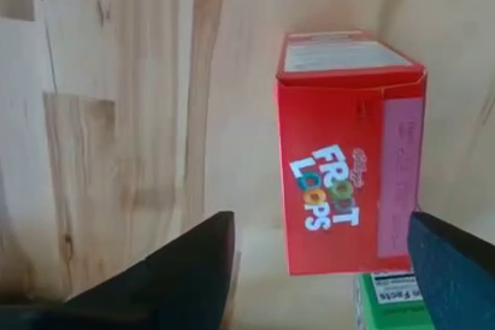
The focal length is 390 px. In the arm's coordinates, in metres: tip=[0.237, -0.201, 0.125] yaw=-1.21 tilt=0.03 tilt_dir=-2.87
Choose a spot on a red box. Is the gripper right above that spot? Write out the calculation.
Red box: at (334, 172)
Where the gripper would land: (323, 205)
Gap right in the image ≈ 0.003 m
Gap up in the image ≈ 0.012 m
Image right, in the arm's axes = (cos(yaw), sin(yaw)) = (cos(-1.21), sin(-1.21)) = (0.353, -0.936)
Image up, in the arm's axes = (-sin(yaw), cos(yaw)) = (0.936, 0.353)
Move = gap right × image right + gap up × image up = 0.003 × (0.353, -0.936) + 0.012 × (0.936, 0.353) = (0.012, 0.001) m
Target = tip + move = (0.237, -0.201) + (0.012, 0.001) = (0.249, -0.200) m
Distance to move = √(0.012² + 0.001²) = 0.012 m
Lined up (within 0.02 m)? 0.012 < 0.02, so yes
